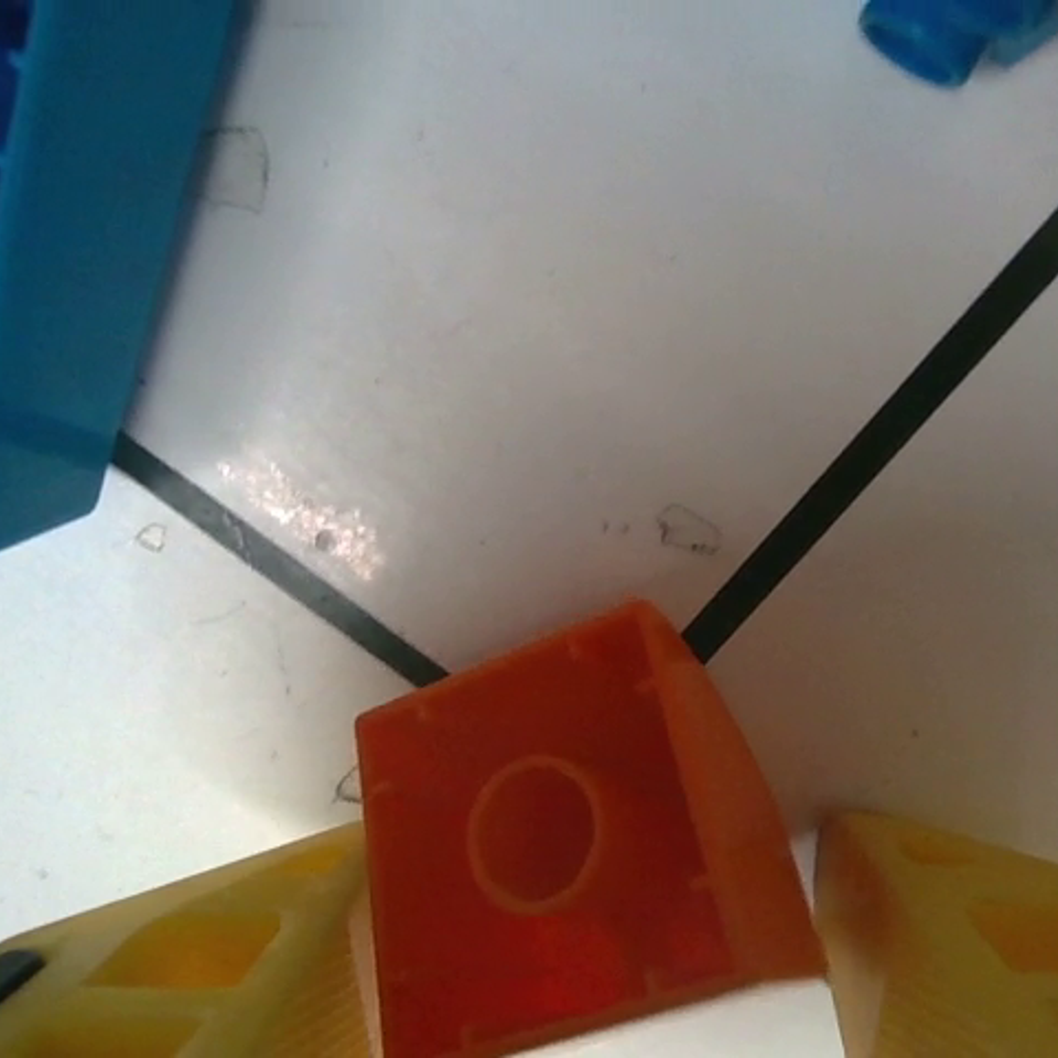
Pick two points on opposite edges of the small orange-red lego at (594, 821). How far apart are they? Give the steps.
True size ≈ 3.8 cm
Edges: (372, 877), (761, 780)
Size in pixels = √((761 − 372)² + (877 − 780)²) = 401 px
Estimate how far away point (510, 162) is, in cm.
7.6
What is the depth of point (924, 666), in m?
0.085
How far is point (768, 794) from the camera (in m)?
0.089
